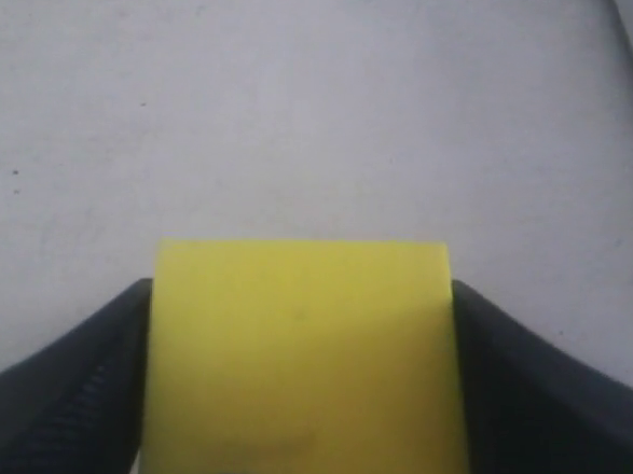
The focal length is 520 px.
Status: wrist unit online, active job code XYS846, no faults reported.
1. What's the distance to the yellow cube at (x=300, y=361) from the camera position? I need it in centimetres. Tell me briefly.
The camera is 9.8 cm from the yellow cube at (x=300, y=361).
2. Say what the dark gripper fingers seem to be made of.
Possibly dark plastic or rubber; too blurry to be certain
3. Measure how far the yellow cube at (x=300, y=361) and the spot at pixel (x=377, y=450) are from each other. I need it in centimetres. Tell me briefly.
The distance is about 2.0 cm.
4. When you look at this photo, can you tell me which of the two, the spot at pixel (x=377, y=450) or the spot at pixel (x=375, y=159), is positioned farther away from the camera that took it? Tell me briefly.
Looks like the spot at pixel (x=375, y=159).
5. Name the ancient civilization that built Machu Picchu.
Machu Picchu was built by the Inca civilization.
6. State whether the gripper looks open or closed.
Partly open, with a block between the fingers
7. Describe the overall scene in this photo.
A bright yellow block fills the lower middle of the view, with dark, blurry gripper fingers on either side of it. Behind it is a plain, pale grey surface with a few tiny dark specks. A darker strip shows at the upper right corner.
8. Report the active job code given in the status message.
The active job code is XYS846.
